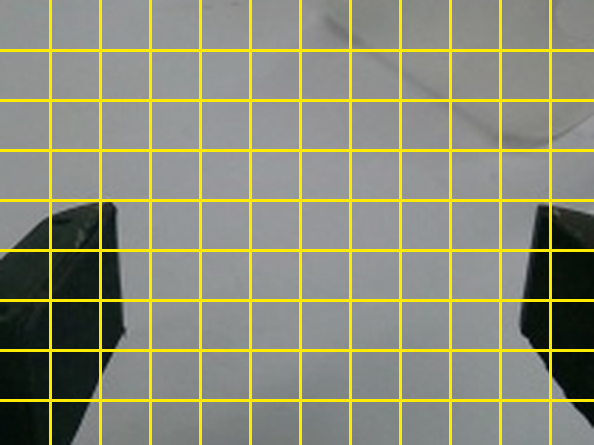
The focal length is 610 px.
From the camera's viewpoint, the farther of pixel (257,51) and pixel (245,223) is pixel (257,51).
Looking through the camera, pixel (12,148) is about 9.0 in away.
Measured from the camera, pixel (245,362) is 6.9 in away.
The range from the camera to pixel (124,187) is 8.6 in.
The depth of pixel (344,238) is 8.2 in.
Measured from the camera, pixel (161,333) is 7.1 in away.
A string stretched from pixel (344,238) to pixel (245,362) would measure 2.2 in.
